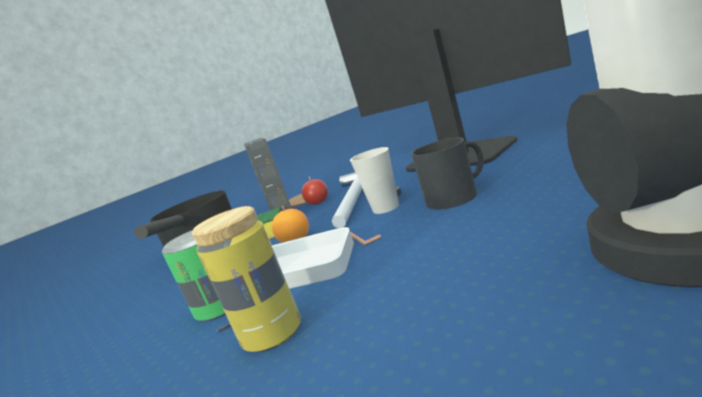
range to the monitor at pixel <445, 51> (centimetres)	84
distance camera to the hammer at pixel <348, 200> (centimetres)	78
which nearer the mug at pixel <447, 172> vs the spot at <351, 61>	mug at pixel <447, 172>
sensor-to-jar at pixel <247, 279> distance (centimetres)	39
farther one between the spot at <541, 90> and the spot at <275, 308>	spot at <541, 90>
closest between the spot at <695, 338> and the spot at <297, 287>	spot at <695, 338>
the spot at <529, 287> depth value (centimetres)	38
